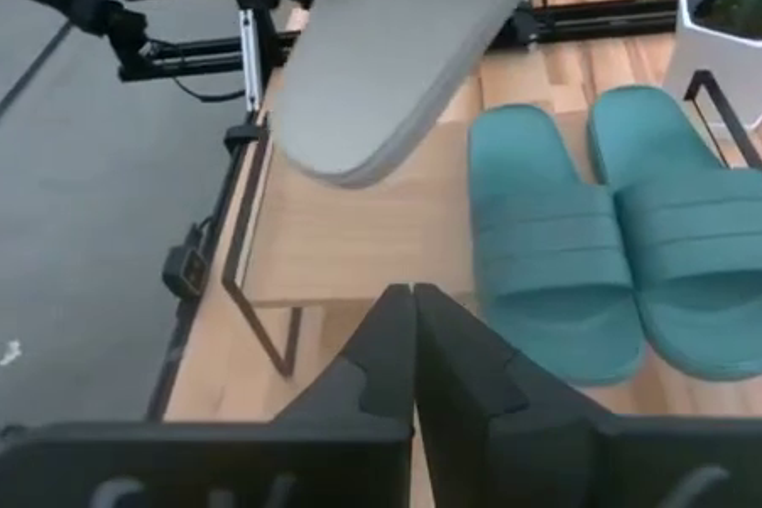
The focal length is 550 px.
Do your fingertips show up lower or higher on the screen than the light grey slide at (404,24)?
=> lower
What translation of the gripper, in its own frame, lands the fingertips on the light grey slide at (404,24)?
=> right: 0.8 centimeters, up: 4.7 centimeters and forward: 16.5 centimeters
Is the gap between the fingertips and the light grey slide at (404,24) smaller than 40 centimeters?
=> yes
